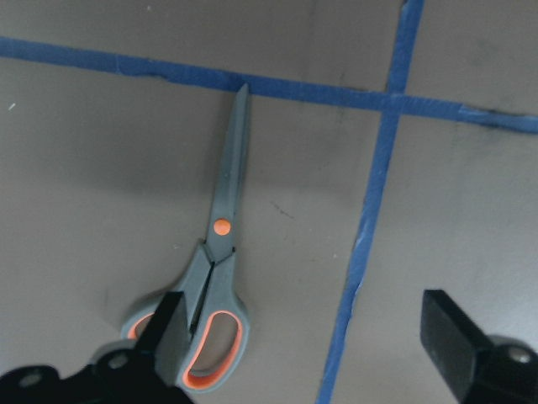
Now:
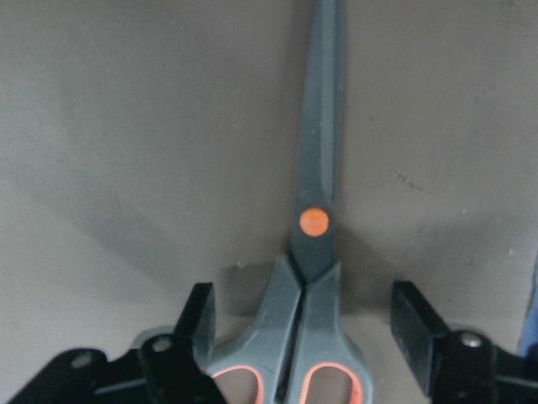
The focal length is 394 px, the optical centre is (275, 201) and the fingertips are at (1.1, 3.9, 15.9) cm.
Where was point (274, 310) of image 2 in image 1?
[193, 276]
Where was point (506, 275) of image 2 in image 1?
[332, 269]
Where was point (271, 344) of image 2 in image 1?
[189, 297]
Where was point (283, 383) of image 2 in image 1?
[194, 320]
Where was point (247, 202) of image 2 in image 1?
[183, 209]
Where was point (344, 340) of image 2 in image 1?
[234, 298]
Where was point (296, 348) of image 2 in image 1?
[205, 300]
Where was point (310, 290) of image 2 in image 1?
[216, 267]
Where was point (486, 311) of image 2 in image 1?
[320, 289]
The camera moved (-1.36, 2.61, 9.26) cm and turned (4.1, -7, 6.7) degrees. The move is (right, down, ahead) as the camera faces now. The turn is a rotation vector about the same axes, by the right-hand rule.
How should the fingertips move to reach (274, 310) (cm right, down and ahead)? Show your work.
In image 1: (193, 276)
Lens distortion: small
With the camera's turn undone = (193, 276) rotated by (-4.1, 7, -6.7) degrees = (252, 310)
Disparity in x = 252 − 274 = -22 px
Pixels from centre = 252 − 275 = -23 px
Depth = (focal length × move right − pixels from centre × move ahead) ÷ disparity = (394 × (-1.36) − (-23) × 9.26) ÷ (-22) = (-535.84 − (-212.98)) ÷ (-22) = -322.86 ÷ (-22) = 14.7 cm
Right of the camera = (x − centre x) × depth ÷ focal length = (274 − 275) × 14.7 ÷ 394 = 0.0 cm
Down from the camera = (y − centre y) × depth ÷ focal length = (310 − 201) × 14.7 ÷ 394 = 4.1 cm
From the fingertips = (right, down, depth) − fingertips = (0.0, 4.1, 14.7) − (1.1, 3.9, 15.9) = (-1.1, 0.2, -1.2) cm
Is that point where the fingertips would close? yes
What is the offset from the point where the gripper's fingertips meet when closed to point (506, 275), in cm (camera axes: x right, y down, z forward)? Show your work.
In image 1: (332, 269)
Lens distortion: small
With the camera's turn undone = (332, 269) rotated by (-4.1, 7, -6.7) degrees = (393, 290)
Disparity in x = 393 − 506 = -113 px
Pixels from centre = 393 − 275 = 118 px
Depth = (focal length × move right − pixels from centre × move ahead) ÷ disparity = (394 × (-1.36) − 118 × 9.26) ÷ (-113) = (-535.84 − 1092.68) ÷ (-113) = -1628.52 ÷ (-113) = 14.4 cm
Right of the camera = (x − centre x) × depth ÷ focal length = (506 − 275) × 14.4 ÷ 394 = 8.4 cm
Down from the camera = (y − centre y) × depth ÷ focal length = (275 − 201) × 14.4 ÷ 394 = 2.7 cm
From the fingertips = (right, down, depth) − fingertips = (8.4, 2.7, 14.4) − (1.1, 3.9, 15.9) = (7.3, -1.2, -1.5) cm
Is that point where the fingertips would close? no
